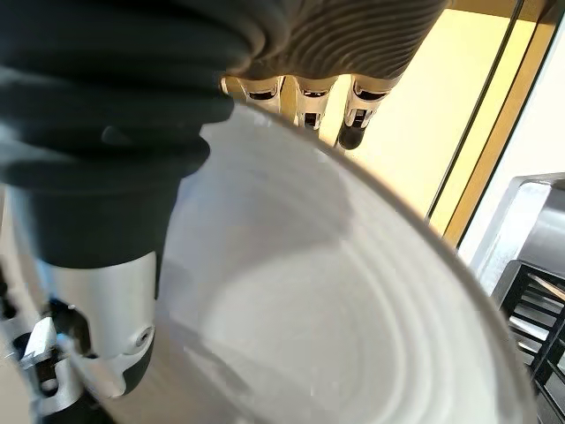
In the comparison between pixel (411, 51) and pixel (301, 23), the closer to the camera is pixel (301, 23).
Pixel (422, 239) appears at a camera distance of 0.100m.
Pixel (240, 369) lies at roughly 0.159m from the camera.
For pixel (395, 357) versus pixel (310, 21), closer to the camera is pixel (310, 21).
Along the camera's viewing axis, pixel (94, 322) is 0.094m out.
